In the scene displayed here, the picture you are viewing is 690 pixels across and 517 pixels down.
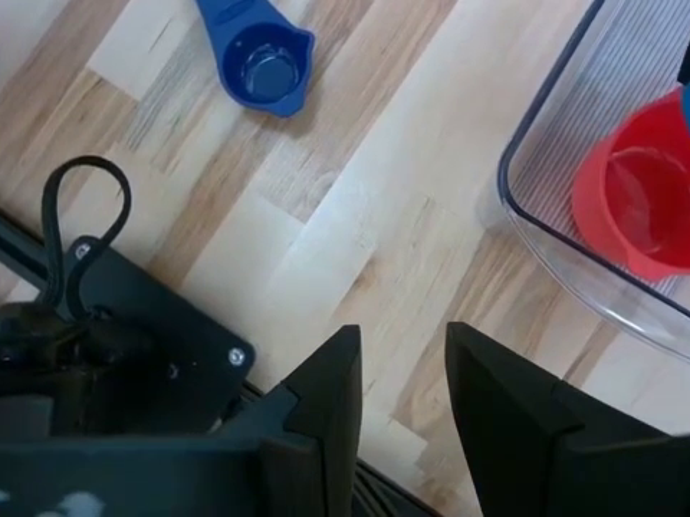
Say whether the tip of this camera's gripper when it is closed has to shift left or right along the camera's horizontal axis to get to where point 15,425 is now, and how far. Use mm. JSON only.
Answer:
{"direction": "left", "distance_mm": 107}

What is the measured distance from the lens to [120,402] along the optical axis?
0.218m

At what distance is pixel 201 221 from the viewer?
0.289 metres

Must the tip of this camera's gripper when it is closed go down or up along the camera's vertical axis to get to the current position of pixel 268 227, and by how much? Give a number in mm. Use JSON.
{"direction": "up", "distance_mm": 39}

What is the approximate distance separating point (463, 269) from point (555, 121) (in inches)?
4.14

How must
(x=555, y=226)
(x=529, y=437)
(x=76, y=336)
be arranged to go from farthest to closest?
(x=555, y=226) > (x=76, y=336) > (x=529, y=437)

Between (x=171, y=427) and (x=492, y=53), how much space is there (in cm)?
28.7

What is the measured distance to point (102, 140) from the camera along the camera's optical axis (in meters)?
0.297

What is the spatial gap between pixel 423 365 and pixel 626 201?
151 mm

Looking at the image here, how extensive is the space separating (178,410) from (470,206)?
0.669ft

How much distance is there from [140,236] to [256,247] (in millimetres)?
74

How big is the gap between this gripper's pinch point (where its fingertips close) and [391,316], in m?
0.170

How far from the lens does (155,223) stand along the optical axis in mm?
291

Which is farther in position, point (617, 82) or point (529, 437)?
point (617, 82)

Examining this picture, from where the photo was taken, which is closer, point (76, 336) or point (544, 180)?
point (76, 336)

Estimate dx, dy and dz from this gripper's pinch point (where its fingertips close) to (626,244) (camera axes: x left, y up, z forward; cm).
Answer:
(-11.8, 2.7, 10.3)

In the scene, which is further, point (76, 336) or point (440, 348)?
point (440, 348)

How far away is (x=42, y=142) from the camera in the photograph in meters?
0.299

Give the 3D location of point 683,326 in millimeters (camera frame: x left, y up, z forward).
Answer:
(-197, -40, 262)

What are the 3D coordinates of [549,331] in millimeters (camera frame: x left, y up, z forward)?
(-121, -43, 270)

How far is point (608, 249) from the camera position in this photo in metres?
0.231

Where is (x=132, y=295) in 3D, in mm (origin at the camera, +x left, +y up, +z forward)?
(119, -21, 265)

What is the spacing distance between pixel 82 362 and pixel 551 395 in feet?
0.569

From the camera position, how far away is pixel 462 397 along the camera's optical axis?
0.090m

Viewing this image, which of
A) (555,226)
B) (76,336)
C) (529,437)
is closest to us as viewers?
(529,437)

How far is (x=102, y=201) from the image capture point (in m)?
0.295

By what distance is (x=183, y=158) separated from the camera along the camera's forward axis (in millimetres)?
292
